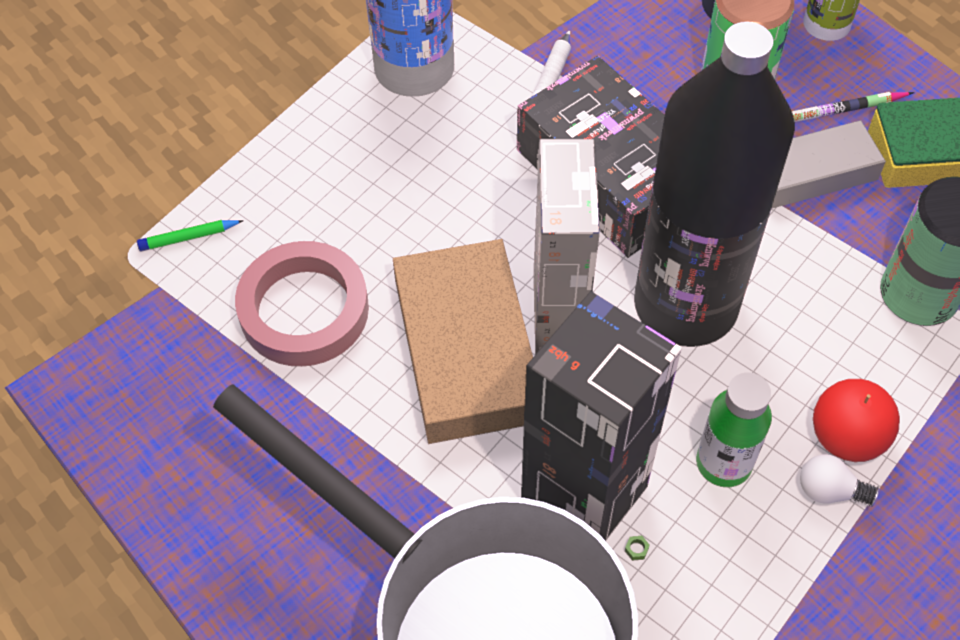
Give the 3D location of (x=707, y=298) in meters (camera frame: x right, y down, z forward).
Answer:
(0.174, -0.016, 0.996)

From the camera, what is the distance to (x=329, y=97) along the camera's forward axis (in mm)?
1201

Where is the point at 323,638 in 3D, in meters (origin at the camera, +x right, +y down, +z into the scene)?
(-0.113, 0.230, 0.939)

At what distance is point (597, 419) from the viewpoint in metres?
0.796

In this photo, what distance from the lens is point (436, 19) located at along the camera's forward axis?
44.38 inches

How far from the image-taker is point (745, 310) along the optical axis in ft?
3.533

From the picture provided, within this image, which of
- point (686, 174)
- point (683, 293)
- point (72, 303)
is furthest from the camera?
point (72, 303)

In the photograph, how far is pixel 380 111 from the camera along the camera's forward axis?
3.909 feet

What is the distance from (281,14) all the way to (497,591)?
1557 millimetres

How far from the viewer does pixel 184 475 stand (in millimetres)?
1007

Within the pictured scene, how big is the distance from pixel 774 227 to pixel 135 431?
1.838ft

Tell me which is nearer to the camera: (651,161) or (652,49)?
(651,161)

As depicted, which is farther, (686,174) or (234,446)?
(234,446)

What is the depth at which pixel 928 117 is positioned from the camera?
1.133m

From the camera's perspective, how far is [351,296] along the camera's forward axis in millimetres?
1060

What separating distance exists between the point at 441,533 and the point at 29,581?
1.043m

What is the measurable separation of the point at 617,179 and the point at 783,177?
0.499 ft
